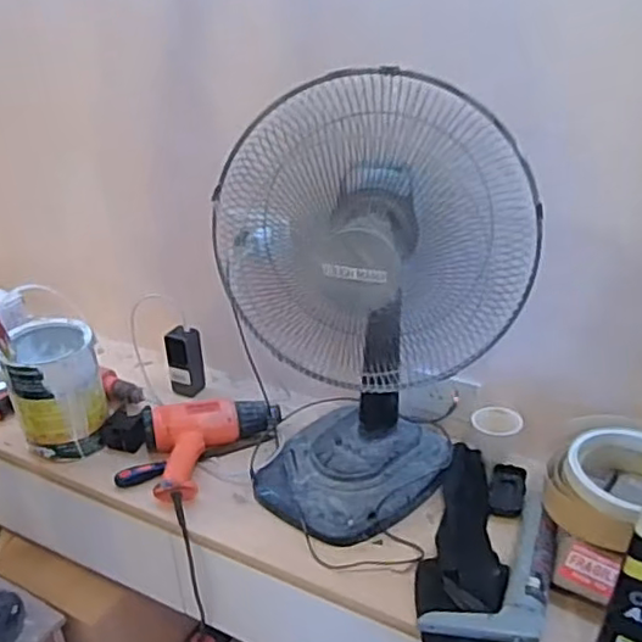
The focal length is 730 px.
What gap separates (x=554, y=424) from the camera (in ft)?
3.95

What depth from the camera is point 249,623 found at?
1.14 meters

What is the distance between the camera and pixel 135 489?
114.7cm

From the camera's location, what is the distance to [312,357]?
111.9cm

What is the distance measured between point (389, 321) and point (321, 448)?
238 mm

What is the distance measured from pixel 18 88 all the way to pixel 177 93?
0.38 metres

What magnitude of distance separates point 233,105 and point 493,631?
0.90m

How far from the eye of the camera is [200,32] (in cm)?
123.3

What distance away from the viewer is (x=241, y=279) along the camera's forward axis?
104.2 cm

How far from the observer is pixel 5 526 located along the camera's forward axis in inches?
55.40

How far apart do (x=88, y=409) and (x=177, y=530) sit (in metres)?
0.27

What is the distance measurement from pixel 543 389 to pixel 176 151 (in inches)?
29.60

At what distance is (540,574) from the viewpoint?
37.06 inches

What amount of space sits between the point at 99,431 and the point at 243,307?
1.311 feet

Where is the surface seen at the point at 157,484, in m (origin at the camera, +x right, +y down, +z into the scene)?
(-0.267, 0.267, 1.141)

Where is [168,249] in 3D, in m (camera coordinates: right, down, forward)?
(-0.302, -0.130, 1.449)

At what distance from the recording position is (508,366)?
121.1 centimetres

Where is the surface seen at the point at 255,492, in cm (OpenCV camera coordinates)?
(-10.8, 28.1, 114.9)
